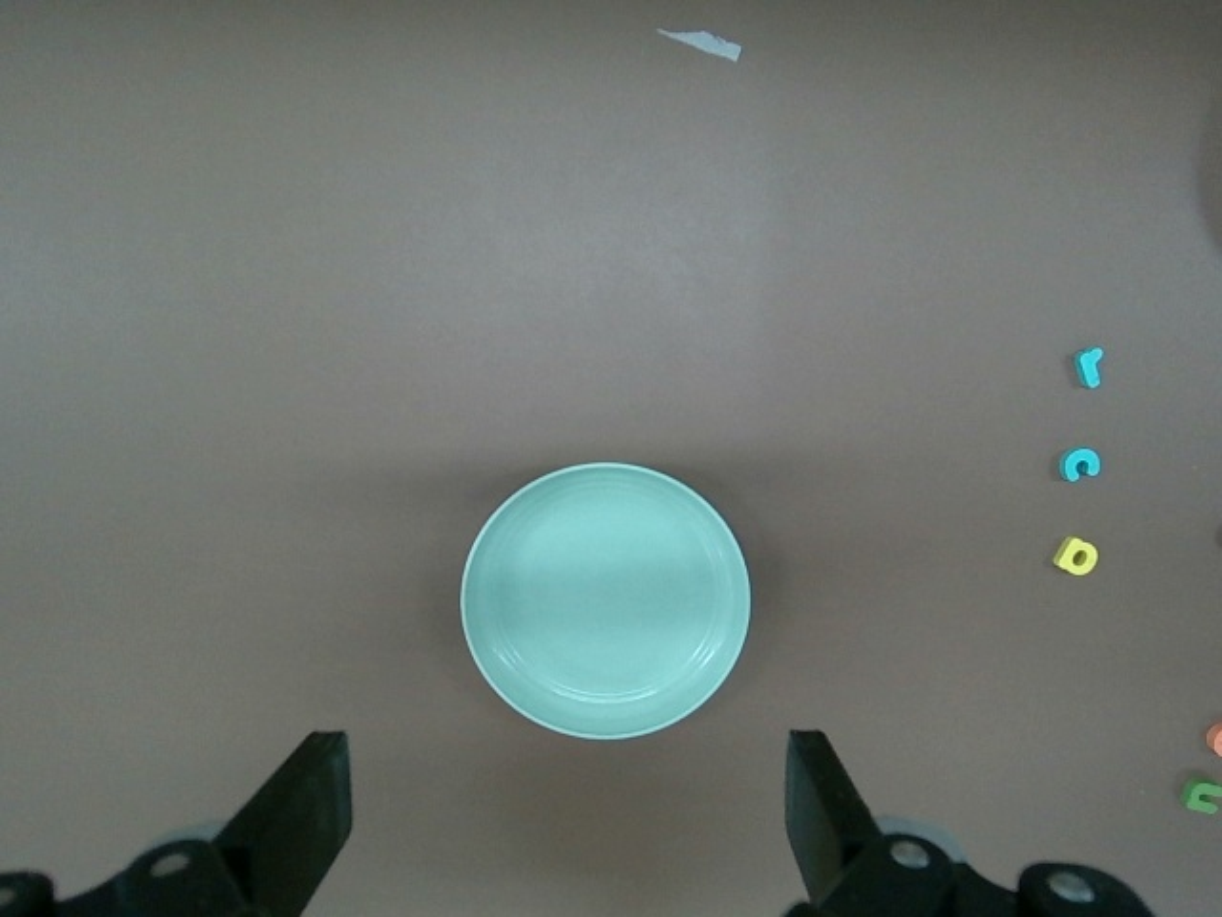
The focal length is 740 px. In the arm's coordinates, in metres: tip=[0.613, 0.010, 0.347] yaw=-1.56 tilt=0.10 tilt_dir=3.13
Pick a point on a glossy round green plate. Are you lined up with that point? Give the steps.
Glossy round green plate: pixel (604, 581)
Where the gripper would land: (601, 467)
Error right in the picture ≈ -0.001 m
Error up in the picture ≈ -0.087 m
Picture right, in the arm's axes = (cos(yaw), sin(yaw)) = (cos(-1.56), sin(-1.56)) = (0.011, -1.000)
Picture up, in the arm's axes = (-sin(yaw), cos(yaw)) = (1.000, 0.011)
Move = error right × picture right + error up × picture up = -0.001 × (0.011, -1.000) + (-0.087) × (1.000, 0.011) = (-0.087, 0.000) m
Goal = tip + move = (0.613, 0.010) + (-0.087, 0.000) = (0.526, 0.010) m
Length of the move = √((-0.087)² + 0.000²) = 0.087 m
Lined up (within 0.02 m)? 0.087 ≥ 0.02, so no
